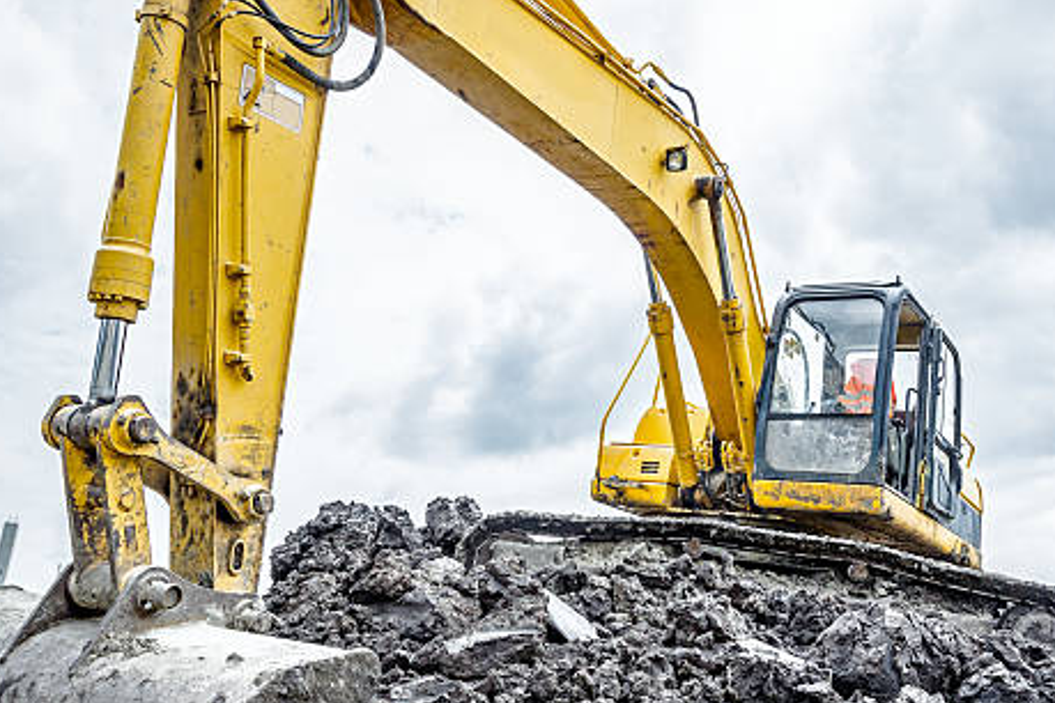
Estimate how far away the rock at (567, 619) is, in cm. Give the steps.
Edges: (544, 597), (598, 637)
Actual size ≈ 28.2 cm
Size in pixels = √((598 - 544)² + (637 - 597)²) = 67 px
Focal length ≈ 1110 px
Depth = focal length · actual size / size in pixels = 1110 · 28.2 / 67 = 467.2 cm
